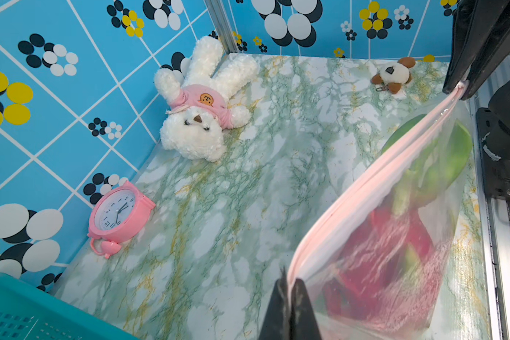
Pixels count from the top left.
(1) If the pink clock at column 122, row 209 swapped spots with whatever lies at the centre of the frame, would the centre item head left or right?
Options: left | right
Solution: left
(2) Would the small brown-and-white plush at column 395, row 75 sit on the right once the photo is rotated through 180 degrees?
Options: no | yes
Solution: no
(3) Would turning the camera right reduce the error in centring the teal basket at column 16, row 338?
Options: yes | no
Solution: no
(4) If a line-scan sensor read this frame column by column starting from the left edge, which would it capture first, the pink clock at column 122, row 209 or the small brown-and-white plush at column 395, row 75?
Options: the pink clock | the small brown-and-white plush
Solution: the pink clock
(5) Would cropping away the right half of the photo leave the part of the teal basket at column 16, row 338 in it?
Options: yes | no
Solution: yes
